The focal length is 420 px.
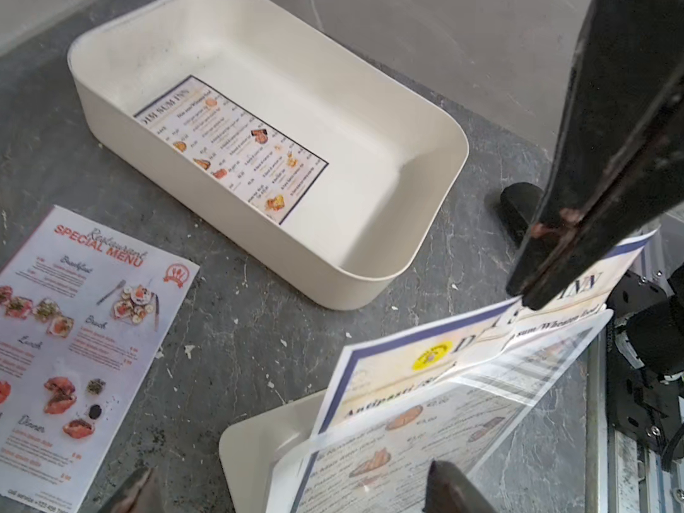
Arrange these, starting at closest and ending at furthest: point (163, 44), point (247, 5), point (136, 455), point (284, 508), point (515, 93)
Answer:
point (284, 508)
point (136, 455)
point (163, 44)
point (247, 5)
point (515, 93)

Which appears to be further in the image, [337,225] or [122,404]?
[337,225]

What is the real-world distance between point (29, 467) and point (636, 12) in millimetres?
360

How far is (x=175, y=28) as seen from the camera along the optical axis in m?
0.474

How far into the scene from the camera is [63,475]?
26.4 cm

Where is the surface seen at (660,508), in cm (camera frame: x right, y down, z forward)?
(27.7, 20.9, 41.2)

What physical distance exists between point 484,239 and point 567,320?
0.344 meters

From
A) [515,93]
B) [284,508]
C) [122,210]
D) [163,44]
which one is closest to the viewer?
[284,508]

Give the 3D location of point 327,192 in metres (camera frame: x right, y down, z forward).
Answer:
(-0.018, -0.067, 0.471)

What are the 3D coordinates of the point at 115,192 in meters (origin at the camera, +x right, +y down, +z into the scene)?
(-0.220, -0.058, 0.385)

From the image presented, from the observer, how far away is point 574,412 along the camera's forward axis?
0.436 m

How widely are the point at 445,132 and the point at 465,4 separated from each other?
247mm

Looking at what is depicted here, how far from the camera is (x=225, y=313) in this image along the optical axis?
1.186 feet

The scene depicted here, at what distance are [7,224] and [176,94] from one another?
22.6cm

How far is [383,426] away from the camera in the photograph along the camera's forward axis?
0.163m

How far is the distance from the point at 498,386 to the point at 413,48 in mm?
606

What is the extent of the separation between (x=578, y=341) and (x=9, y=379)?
0.357m

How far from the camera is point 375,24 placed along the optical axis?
26.62 inches

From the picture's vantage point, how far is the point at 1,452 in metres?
0.258

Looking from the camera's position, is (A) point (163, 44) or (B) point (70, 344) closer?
(B) point (70, 344)

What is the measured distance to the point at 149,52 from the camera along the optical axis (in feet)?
1.493

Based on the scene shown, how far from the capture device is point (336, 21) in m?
0.692
